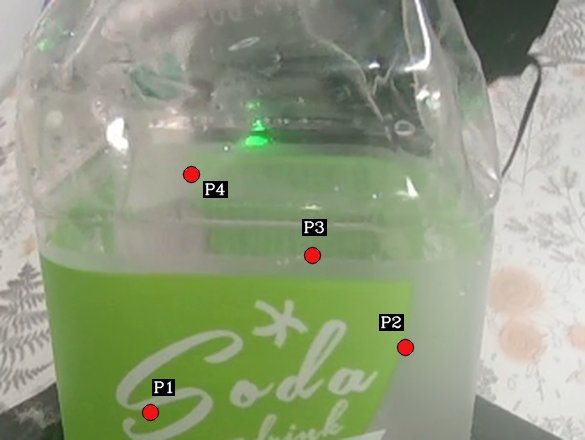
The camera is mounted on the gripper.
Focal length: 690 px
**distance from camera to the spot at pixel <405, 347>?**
7.2 centimeters.

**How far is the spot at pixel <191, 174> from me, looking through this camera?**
6.9 centimeters.

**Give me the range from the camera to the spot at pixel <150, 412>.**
7.2 centimeters.

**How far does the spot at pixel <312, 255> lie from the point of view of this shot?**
6.9 centimeters.

